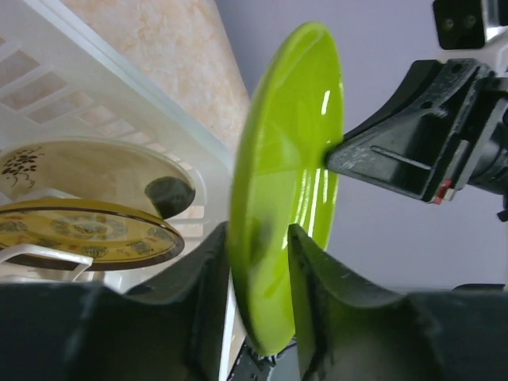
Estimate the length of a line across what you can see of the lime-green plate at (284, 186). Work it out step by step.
Real span ≈ 13.8 cm
Edge pixels: (261, 353), (308, 23)
Span in the image = √((308 - 261)² + (353 - 23)²) = 333 px
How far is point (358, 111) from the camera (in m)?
0.667
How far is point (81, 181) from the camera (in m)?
0.259
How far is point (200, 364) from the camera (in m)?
0.071
